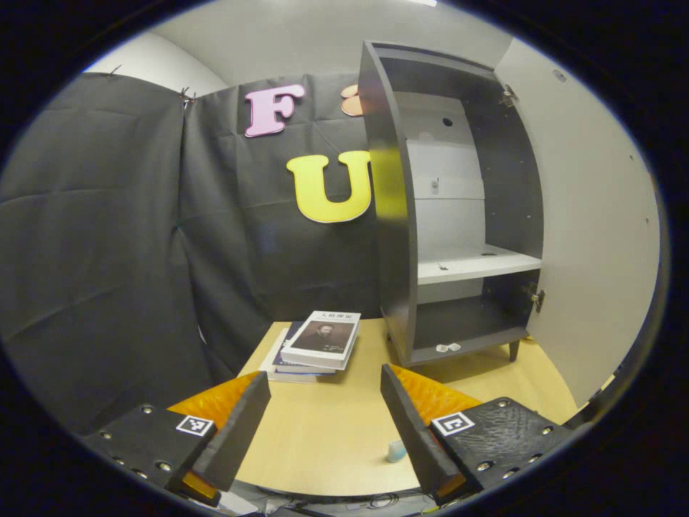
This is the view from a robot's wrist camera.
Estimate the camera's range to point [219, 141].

78.2 cm

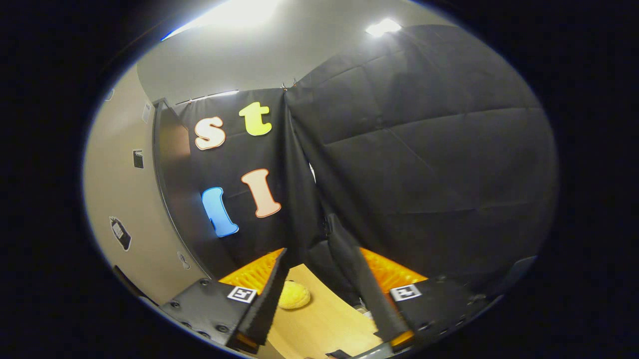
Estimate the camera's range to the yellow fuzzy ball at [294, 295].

46.7 cm

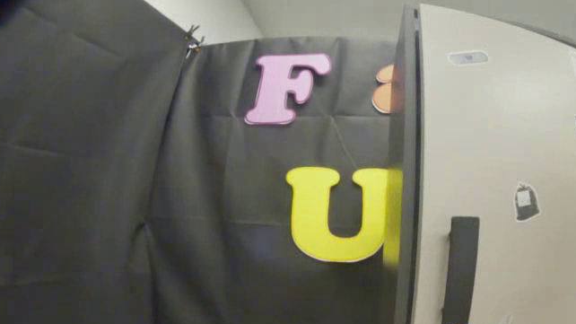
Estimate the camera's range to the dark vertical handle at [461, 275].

25.9 cm

